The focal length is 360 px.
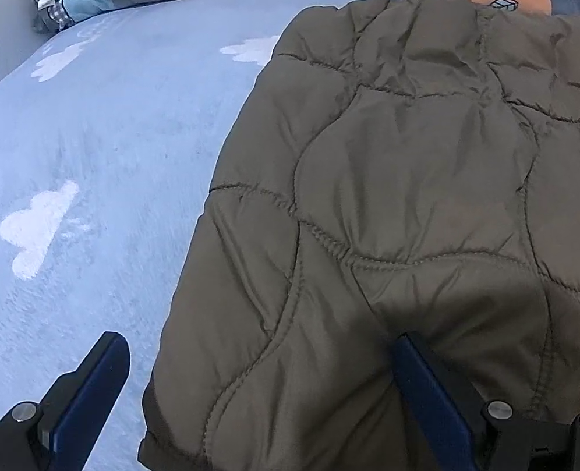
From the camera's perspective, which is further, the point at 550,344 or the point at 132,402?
the point at 132,402

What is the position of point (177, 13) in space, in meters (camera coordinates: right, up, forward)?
(-0.181, 0.375, 0.500)

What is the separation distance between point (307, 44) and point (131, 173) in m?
0.175

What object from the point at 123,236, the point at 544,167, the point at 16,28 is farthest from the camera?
the point at 16,28

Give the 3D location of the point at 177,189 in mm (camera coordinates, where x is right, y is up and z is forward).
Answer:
(-81, 34, 251)

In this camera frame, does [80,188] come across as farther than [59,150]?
No

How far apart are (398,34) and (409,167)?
91 millimetres

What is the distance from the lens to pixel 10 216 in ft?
0.857

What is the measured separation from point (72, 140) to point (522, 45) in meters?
0.392

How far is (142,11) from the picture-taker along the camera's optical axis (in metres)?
0.545

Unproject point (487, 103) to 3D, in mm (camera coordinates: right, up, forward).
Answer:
(90, 59, 136)

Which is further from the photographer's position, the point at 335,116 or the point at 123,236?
the point at 123,236

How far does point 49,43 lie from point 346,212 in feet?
2.542

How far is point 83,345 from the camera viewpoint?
18.7cm

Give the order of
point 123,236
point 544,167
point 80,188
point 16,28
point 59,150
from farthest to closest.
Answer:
point 16,28
point 59,150
point 80,188
point 123,236
point 544,167

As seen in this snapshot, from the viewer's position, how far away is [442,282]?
4.04 inches

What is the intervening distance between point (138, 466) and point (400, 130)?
0.200 m

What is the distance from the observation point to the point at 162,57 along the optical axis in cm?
39.4

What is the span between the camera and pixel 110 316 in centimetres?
19.7

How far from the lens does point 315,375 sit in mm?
96

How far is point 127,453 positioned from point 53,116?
388mm

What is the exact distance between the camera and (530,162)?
11.5 centimetres

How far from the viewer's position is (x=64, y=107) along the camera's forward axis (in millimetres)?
359
